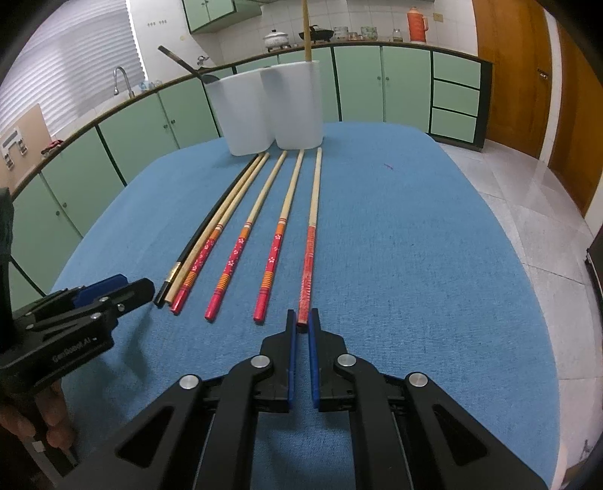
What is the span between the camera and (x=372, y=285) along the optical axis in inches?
5.53

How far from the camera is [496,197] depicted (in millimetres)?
920

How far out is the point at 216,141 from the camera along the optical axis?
40.8 centimetres

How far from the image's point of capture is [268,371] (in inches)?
2.80

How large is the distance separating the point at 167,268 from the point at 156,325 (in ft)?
0.188

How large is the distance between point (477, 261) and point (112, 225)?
453 millimetres

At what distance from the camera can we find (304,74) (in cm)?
21.0

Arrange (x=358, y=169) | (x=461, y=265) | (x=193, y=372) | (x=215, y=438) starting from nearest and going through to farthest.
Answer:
1. (x=215, y=438)
2. (x=193, y=372)
3. (x=461, y=265)
4. (x=358, y=169)

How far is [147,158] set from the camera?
3.847ft

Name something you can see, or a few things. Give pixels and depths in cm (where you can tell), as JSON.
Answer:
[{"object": "cabinets", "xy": [377, 88], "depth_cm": 133.3}, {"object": "floor tiles", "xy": [527, 196]}]

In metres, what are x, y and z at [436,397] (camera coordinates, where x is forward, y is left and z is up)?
(0.052, -0.041, -0.043)

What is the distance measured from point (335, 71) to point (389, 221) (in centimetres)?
183.1

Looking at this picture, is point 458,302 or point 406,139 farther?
point 406,139

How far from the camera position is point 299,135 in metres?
0.278

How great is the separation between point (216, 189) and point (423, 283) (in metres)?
0.242

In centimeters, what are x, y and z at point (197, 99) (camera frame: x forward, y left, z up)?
(136.1, 81.2, 122.3)

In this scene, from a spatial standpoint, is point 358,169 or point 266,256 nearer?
point 266,256

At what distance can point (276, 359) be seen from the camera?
8.0 centimetres
